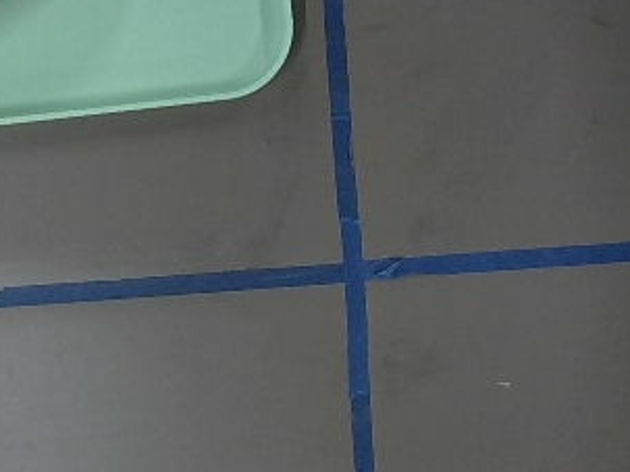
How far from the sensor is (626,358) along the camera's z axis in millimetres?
500

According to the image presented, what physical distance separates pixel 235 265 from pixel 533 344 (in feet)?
0.51

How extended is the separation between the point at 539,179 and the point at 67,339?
24.9 cm

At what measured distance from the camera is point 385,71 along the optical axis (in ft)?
1.57

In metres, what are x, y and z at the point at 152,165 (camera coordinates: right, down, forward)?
(-0.080, -0.035, 0.474)

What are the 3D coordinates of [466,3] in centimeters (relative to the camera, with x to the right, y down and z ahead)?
(7.4, -11.4, 47.7)

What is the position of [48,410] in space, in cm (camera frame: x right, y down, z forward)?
(-13.4, 8.8, 48.2)

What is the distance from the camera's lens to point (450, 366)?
494mm

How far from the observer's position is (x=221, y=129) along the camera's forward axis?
47.4 cm

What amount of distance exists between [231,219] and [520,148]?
148 millimetres

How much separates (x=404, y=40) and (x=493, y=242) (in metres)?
0.11

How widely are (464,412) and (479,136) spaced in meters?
0.14

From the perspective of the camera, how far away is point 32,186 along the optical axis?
0.47 m

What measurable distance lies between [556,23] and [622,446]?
8.50 inches

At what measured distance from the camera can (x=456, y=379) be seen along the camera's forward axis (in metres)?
0.49

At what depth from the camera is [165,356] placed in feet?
1.59

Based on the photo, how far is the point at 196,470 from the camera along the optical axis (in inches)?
19.30

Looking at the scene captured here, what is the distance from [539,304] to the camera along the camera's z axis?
19.45 inches
